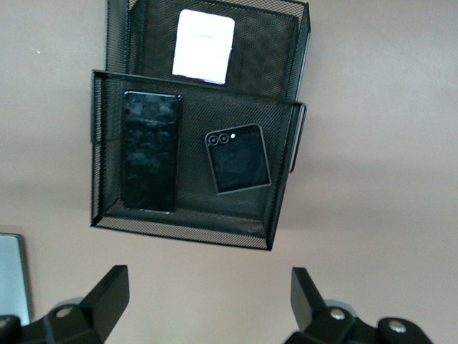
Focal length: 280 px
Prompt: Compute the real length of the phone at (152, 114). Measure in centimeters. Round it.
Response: 16 cm.

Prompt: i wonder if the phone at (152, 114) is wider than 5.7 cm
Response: Yes.

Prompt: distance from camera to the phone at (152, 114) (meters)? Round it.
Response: 0.35 m.

